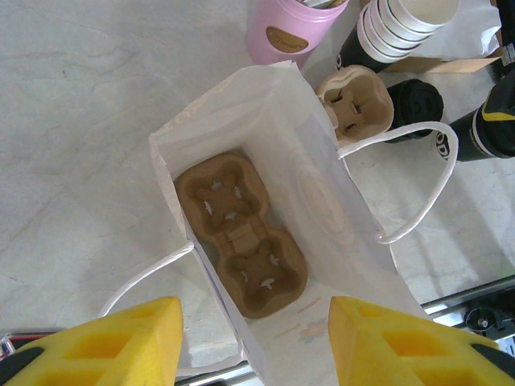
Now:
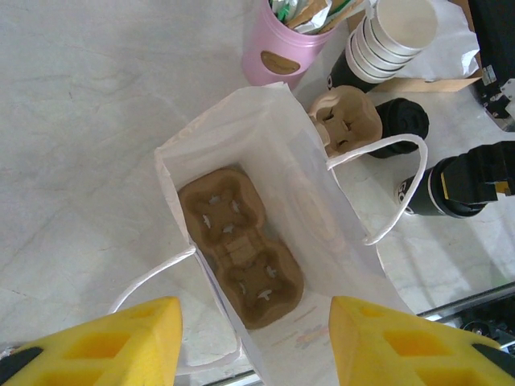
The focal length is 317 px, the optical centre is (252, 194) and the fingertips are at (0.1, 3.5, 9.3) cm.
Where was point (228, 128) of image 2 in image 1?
[230, 111]
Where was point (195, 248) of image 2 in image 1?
[194, 244]
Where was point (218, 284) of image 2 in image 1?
[218, 278]
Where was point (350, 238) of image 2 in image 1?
[360, 231]
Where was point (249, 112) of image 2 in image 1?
[252, 95]
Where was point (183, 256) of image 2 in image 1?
[181, 253]
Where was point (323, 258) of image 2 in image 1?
[330, 249]
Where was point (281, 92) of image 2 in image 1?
[288, 72]
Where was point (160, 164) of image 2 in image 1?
[155, 151]
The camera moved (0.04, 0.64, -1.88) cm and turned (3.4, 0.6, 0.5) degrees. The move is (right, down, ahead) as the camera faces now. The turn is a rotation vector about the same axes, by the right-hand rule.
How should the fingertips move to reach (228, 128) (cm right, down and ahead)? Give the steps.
Match in image 1: (230, 111)
Lens distortion: small
With the camera's turn undone = (230, 111) rotated by (-3.4, -0.6, -0.5) degrees = (226, 131)
Shift in y = 131 - 128 = 3 px, too small to triangulate
Depth by eye ≈ 26.7 cm
Right of the camera = (x - centre x) × depth / focal length = (228 - 252) × 26.7 / 317 = -2.0 cm
Down from the camera = (y - centre y) × depth / focal length = (128 - 194) × 26.7 / 317 = -5.6 cm
Offset = (right, down, depth) - fingertips = (-2.0, -5.6, 26.7) - (0.1, 3.5, 9.3) = (-2.1, -9.1, 17.4) cm
Between the fingers? no
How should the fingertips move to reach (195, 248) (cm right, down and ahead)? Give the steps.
Match in image 1: (194, 244)
Lens distortion: small
With the camera's turn undone = (194, 244) rotated by (-3.4, -0.6, -0.5) degrees = (190, 264)
Shift in y = 264 - 248 = 16 px
Pixels from centre = 264 - 194 = 70 px
Depth = (focal length × move down - pixels from centre × move ahead) / shift = (317 × 0.64 - 70 × (-1.88)) / 16 = (202.88 - (-131.6)) / 16 = 334.48 / 16 = 20.9 cm
Right of the camera = (x - centre x) × depth / focal length = (195 - 252) × 20.9 / 317 = -3.8 cm
Down from the camera = (y - centre y) × depth / focal length = (248 - 194) × 20.9 / 317 = 3.6 cm
Offset = (right, down, depth) - fingertips = (-3.8, 3.6, 20.9) - (0.1, 3.5, 9.3) = (-3.9, 0.1, 11.6) cm
Between the fingers? no
